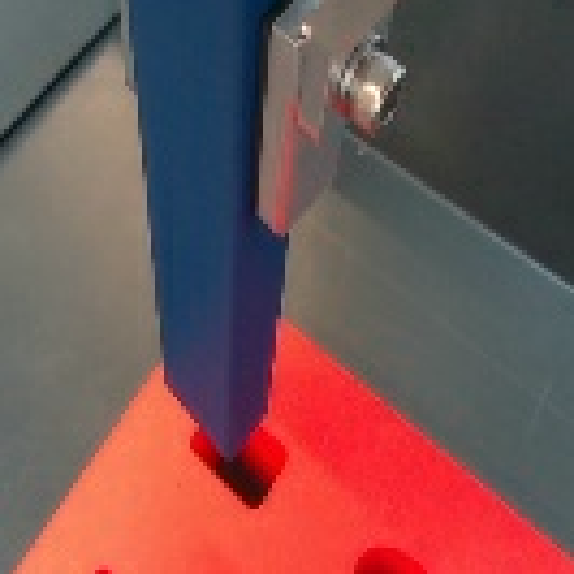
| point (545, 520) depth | 326 mm. |
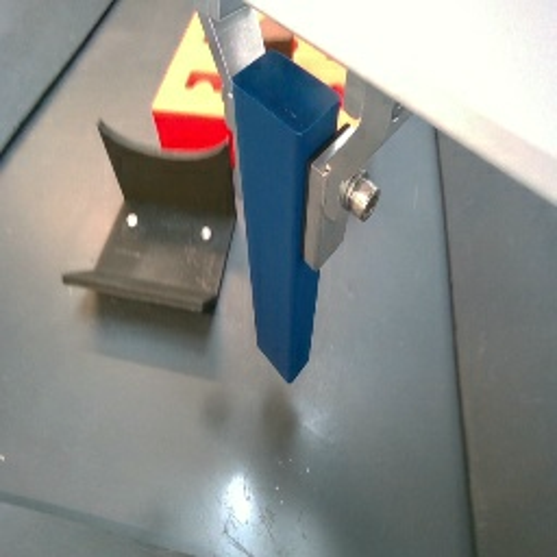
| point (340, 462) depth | 248 mm. |
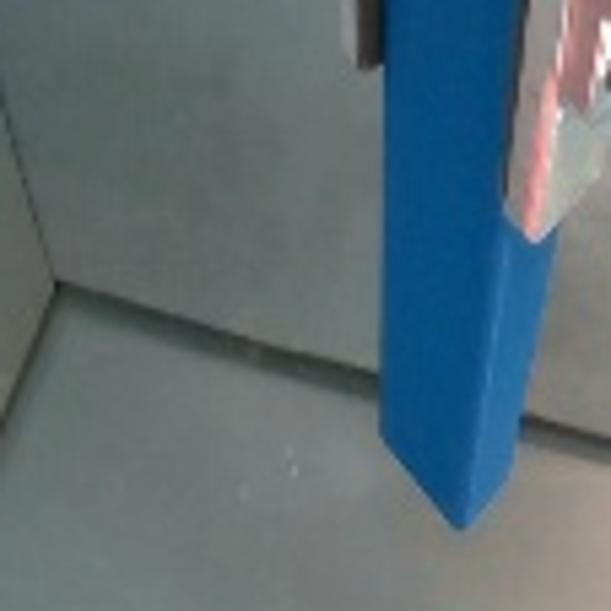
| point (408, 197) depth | 166 mm. |
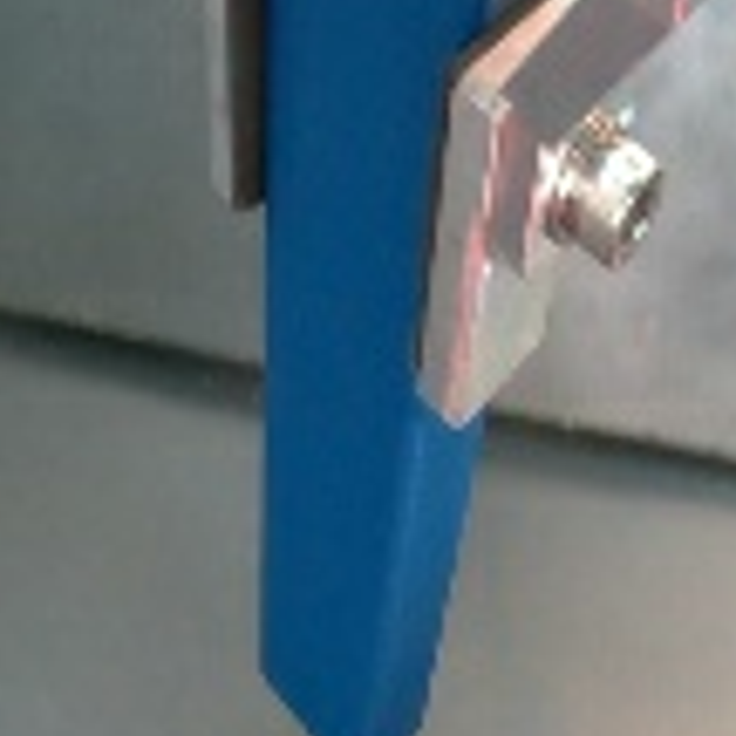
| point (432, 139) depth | 135 mm. |
